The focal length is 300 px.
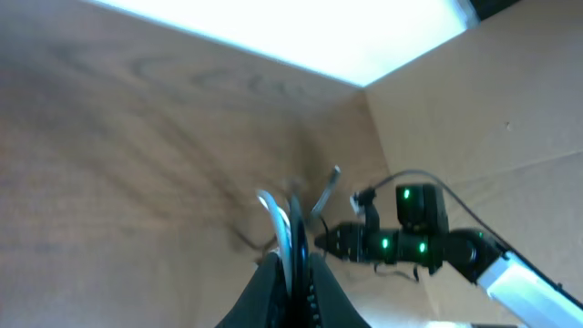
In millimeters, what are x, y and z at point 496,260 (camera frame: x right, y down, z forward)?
(257, 121, 372)

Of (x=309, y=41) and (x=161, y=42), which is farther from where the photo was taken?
(x=309, y=41)

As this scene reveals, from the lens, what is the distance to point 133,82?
0.442 meters

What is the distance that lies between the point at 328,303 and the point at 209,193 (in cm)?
44.2

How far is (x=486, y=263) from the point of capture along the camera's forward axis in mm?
376

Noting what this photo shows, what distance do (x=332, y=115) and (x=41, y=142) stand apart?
2.183 ft

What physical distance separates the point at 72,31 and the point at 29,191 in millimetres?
227

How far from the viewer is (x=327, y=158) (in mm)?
766

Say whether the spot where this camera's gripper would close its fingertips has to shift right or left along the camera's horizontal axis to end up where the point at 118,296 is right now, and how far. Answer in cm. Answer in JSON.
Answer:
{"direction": "left", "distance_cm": 20.6}

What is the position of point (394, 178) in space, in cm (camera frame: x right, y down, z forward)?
(34.6, 4.7, 100.9)

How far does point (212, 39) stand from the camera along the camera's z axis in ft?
1.939

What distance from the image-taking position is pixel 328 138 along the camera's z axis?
794mm

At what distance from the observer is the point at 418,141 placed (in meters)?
0.954

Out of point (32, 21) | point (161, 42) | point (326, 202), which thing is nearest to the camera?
point (32, 21)

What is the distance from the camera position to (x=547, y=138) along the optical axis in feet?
2.457

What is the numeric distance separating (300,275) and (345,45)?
30.89 inches

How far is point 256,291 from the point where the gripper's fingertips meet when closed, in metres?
0.029

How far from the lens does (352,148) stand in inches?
34.72

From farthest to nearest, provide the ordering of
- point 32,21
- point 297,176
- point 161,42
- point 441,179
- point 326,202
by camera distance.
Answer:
point 441,179, point 326,202, point 297,176, point 161,42, point 32,21

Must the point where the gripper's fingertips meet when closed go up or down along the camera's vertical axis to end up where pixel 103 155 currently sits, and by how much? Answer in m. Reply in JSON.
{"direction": "up", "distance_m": 0.046}

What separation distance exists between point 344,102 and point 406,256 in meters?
0.585

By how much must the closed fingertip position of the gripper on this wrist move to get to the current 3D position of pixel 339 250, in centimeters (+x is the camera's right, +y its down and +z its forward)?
(7.9, 11.3, 41.0)

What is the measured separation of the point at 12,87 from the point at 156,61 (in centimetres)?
19.4

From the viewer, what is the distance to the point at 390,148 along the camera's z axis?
1.014m

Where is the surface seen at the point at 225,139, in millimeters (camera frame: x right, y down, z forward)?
(-123, -45, 537)

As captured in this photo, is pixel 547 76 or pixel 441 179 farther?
pixel 441 179
